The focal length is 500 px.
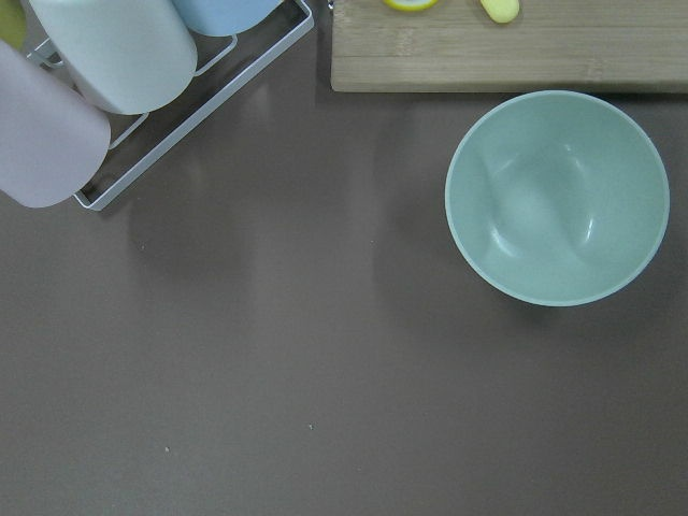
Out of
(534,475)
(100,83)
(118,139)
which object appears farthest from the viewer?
(118,139)

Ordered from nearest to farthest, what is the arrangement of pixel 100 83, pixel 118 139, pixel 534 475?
pixel 100 83 → pixel 534 475 → pixel 118 139

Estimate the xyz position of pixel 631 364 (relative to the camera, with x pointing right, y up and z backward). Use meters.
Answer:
(0.202, -0.073, -0.351)

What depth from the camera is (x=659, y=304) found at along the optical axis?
0.353 meters

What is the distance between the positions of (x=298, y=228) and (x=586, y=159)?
0.211m

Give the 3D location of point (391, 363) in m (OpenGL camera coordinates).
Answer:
(0.035, -0.075, -0.366)

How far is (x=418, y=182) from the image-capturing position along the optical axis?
0.374 m

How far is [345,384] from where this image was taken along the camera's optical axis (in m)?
0.368

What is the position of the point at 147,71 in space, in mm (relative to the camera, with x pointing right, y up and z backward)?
(-111, 107, -283)

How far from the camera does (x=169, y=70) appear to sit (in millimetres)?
291

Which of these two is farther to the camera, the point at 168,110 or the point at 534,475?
the point at 168,110

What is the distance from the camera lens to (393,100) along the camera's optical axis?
38.0 cm

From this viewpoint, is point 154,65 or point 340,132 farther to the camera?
point 340,132

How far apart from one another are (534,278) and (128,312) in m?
0.302

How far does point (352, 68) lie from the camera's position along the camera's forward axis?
1.203 ft

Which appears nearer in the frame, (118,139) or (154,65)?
(154,65)

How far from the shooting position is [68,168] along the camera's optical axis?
0.929 feet

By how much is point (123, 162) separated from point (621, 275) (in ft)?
1.201

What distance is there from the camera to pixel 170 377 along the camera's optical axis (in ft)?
1.247

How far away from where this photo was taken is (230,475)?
1.217 feet

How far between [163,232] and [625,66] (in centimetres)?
36.0

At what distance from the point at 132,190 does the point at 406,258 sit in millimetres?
220

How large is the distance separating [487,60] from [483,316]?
0.185 m
